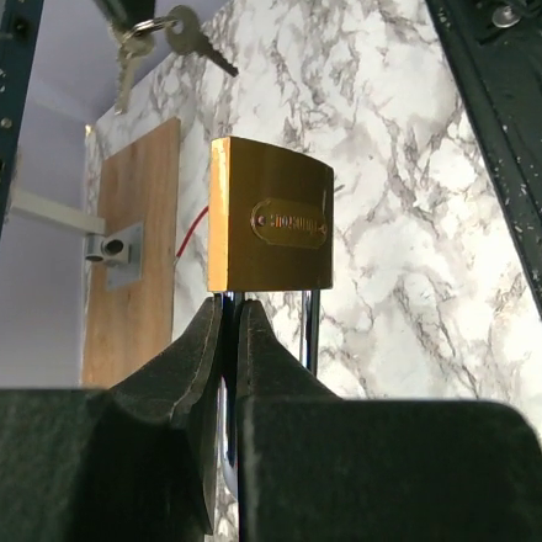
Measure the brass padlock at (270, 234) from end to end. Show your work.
Real size ≈ 4.4 cm
Edge pixels: (269, 289), (272, 145)
Apparent size = sqrt((272 - 269)^2 + (289 - 145)^2) = 144 px
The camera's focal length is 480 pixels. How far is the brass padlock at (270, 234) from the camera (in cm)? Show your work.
Depth = focal length * real size / apparent size = 480 * 4.4 / 144 = 14.7 cm
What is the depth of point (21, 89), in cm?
54.6
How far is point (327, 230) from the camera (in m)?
0.167
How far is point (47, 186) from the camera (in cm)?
94.2
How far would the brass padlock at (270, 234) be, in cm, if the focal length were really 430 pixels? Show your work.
Depth = focal length * real size / apparent size = 430 * 4.4 / 144 = 13.1 cm
